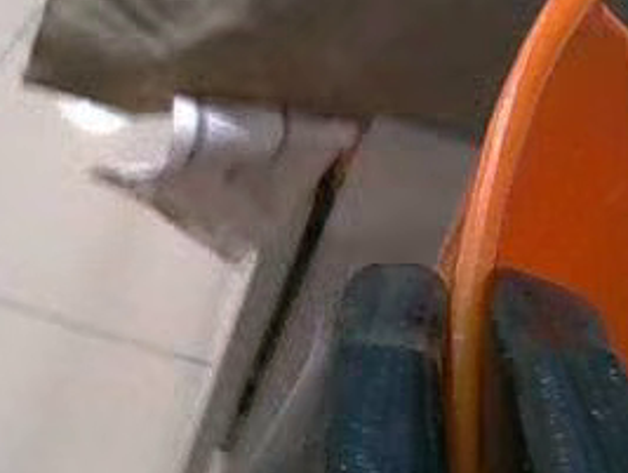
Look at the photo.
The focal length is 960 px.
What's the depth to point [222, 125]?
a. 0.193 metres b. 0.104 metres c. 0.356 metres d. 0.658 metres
c
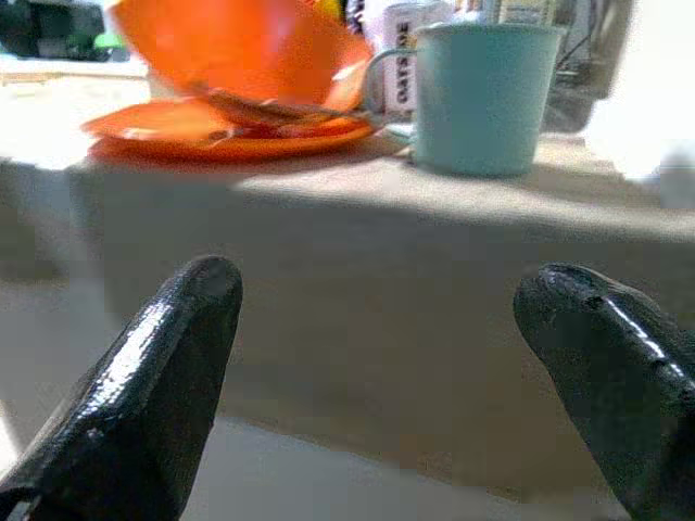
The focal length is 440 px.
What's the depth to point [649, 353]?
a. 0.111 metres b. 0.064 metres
b
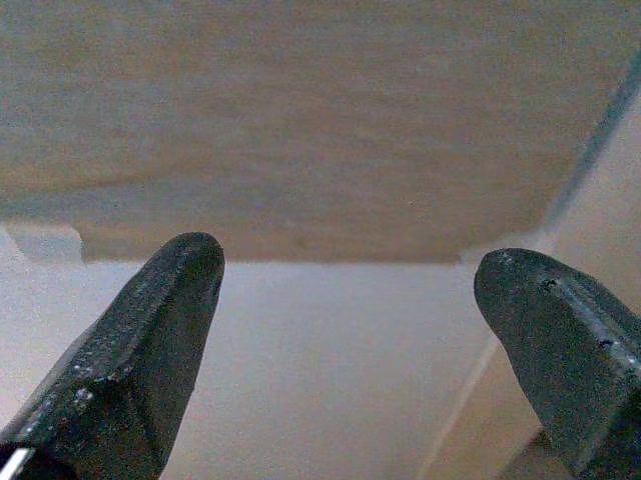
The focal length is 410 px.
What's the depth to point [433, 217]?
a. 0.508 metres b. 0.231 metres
b
